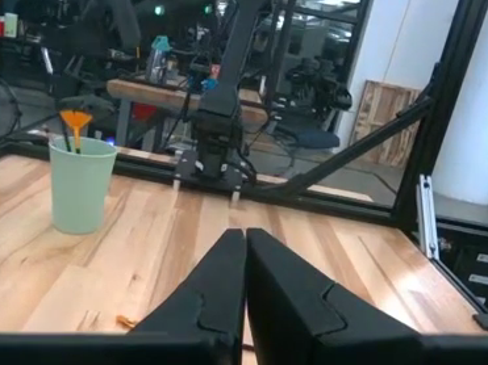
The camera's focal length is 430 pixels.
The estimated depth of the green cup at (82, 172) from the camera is 49.4 cm.
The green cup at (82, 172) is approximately 6.6 cm in width.
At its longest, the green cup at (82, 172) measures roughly 12.1 cm.
